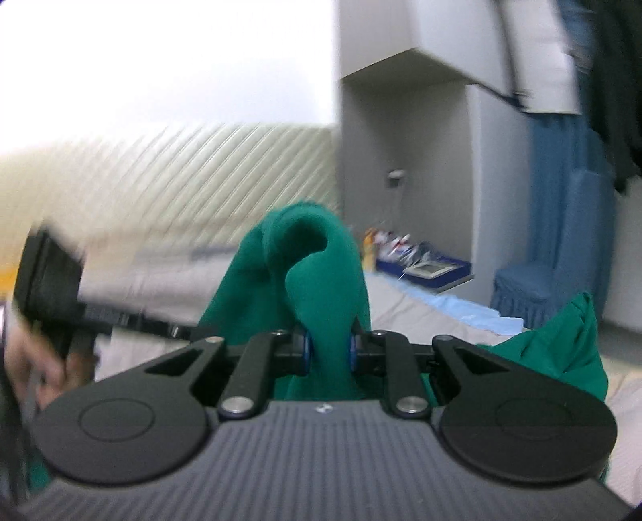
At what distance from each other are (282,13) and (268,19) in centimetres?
8.4

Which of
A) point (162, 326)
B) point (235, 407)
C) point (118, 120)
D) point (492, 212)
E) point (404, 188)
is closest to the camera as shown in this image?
point (235, 407)

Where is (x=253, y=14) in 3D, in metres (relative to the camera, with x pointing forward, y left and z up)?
(0.994, 0.322, 1.083)

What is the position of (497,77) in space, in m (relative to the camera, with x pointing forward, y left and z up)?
(1.149, -0.906, 0.909)

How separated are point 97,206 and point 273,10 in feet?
3.774

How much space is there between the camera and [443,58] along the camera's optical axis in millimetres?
922

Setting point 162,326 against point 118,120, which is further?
point 118,120

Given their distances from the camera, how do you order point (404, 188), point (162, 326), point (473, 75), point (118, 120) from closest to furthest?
point (162, 326), point (118, 120), point (473, 75), point (404, 188)

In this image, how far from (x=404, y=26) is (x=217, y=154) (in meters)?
0.882

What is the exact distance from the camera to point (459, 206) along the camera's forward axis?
1.258 meters

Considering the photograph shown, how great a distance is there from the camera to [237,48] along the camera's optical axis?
1.011m

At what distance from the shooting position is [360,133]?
1.371 m

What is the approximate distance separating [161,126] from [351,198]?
91.1cm

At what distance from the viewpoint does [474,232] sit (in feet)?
3.964

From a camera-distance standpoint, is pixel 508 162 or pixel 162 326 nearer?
pixel 162 326

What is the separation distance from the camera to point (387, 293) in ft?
2.205

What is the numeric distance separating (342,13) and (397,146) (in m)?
0.789

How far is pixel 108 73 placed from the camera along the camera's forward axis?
76.3cm

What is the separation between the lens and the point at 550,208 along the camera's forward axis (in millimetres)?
1466

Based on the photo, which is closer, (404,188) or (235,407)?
(235,407)

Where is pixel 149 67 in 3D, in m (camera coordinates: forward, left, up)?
(0.848, 0.691, 0.730)

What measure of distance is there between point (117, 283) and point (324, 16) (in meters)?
1.499

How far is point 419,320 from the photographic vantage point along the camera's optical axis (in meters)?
0.575
